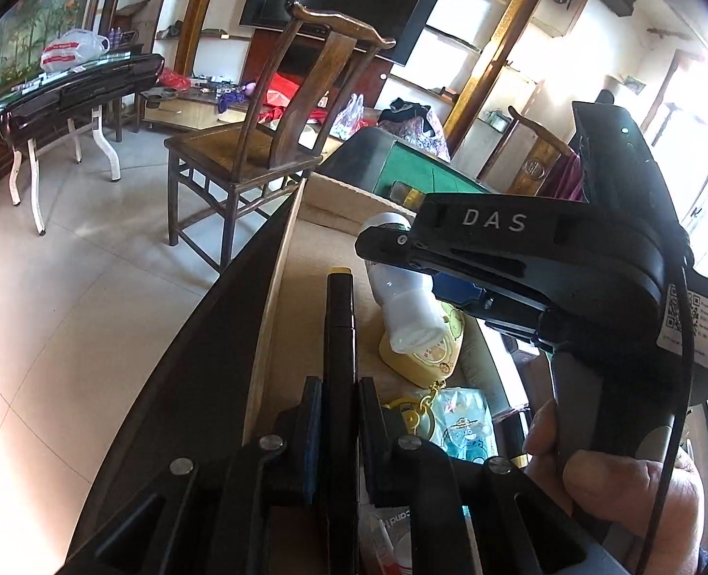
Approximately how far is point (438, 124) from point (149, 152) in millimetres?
1837

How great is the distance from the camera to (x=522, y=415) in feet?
0.551

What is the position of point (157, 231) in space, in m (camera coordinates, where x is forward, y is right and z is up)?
(1.107, -0.874, 0.268)

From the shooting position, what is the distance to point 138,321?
0.829 m

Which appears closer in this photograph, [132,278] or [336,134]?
[132,278]

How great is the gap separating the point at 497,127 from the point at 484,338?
2067 millimetres

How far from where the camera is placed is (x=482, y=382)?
17.0 cm

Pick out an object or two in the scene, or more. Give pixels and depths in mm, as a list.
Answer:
- black marker (340, 348): 125 mm

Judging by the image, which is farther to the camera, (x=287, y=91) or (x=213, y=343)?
(x=287, y=91)

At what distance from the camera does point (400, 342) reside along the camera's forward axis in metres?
0.149

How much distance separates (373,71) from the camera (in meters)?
1.651

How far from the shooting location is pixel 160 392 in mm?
115

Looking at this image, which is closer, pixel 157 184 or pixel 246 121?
pixel 246 121

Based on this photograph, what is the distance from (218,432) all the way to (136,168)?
6.335 feet

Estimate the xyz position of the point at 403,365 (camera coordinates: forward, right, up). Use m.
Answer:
(0.160, 0.028, -0.043)

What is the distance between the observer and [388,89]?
1.745 meters

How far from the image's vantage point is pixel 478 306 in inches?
5.78

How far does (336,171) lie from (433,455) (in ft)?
1.065
